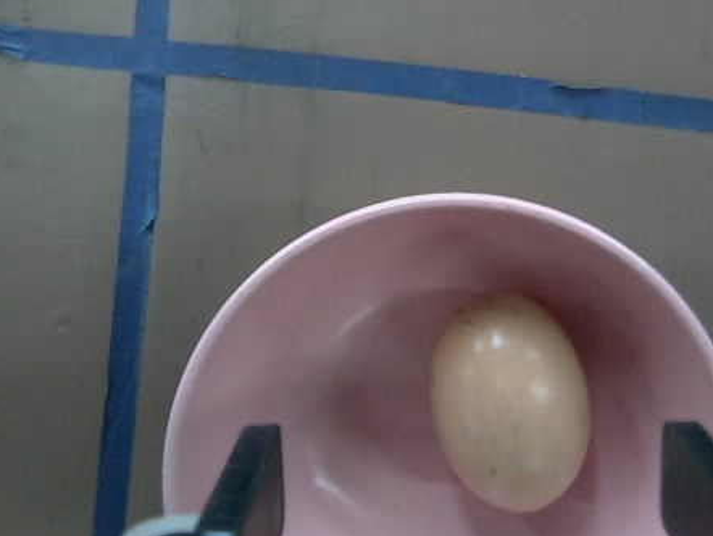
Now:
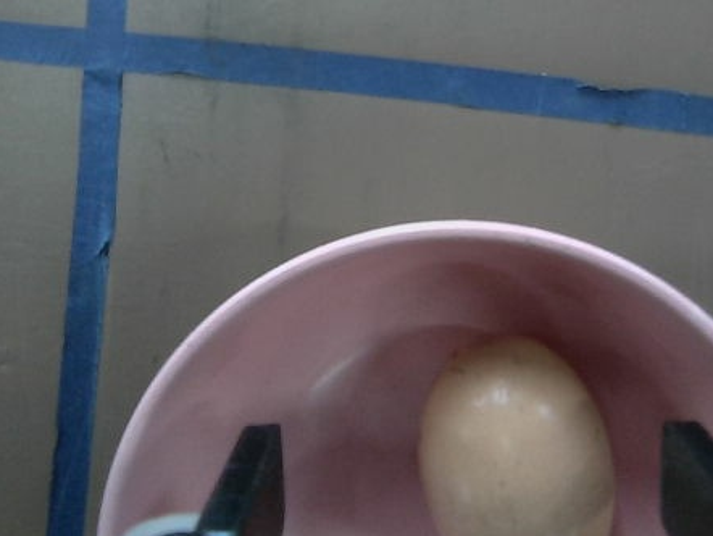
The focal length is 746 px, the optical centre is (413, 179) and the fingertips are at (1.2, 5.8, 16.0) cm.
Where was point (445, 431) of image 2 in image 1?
[452, 370]
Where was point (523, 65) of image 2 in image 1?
[505, 68]
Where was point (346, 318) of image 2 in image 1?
[359, 281]
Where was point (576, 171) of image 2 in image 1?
[551, 157]
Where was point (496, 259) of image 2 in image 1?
[489, 228]
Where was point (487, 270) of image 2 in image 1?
[482, 238]
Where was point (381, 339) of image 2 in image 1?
[390, 299]
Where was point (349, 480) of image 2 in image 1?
[364, 418]
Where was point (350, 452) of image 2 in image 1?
[365, 394]
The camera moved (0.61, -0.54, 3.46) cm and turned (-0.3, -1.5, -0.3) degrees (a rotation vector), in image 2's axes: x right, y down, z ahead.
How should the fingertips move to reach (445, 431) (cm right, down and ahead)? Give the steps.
In image 1: (452, 370)
Lens distortion: small
Corrected for the turn = (452, 370) rotated by (0.3, 1.5, 0.3) degrees = (471, 366)
Shift in y = 366 - 431 = -65 px
Pixels from centre = 366 - 179 = 187 px
Depth = (focal length * move down - pixels from centre * move ahead) / shift = (746 * (-0.54) - 187 * 3.46) / (-65) = (-402.84 - 647.02) / (-65) = -1049.86 / (-65) = 16.2 cm
Right of the camera = (x - centre x) * depth / focal length = (445 - 413) * 16.2 / 746 = 0.7 cm
Down from the camera = (y - centre y) * depth / focal length = (431 - 179) * 16.2 / 746 = 5.5 cm
From the fingertips = (right, down, depth) - fingertips = (0.7, 5.5, 16.2) - (1.2, 5.8, 16.0) = (-0.5, -0.3, 0.2) cm
Between the fingers? yes
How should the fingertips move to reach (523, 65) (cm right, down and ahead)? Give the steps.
In image 1: (505, 68)
Lens distortion: small
Corrected for the turn = (505, 68) rotated by (0.3, 1.5, 0.3) degrees = (526, 64)
Shift in x = 526 - 523 = 3 px, too small to triangulate
Depth ≈ 18.7 cm
Right of the camera = (x - centre x) * depth / focal length = (523 - 413) * 18.7 / 746 = 2.8 cm
Down from the camera = (y - centre y) * depth / focal length = (65 - 179) * 18.7 / 746 = -2.9 cm
From the fingertips = (right, down, depth) - fingertips = (2.8, -2.9, 18.7) - (1.2, 5.8, 16.0) = (1.6, -8.7, 2.7) cm
Between the fingers? no
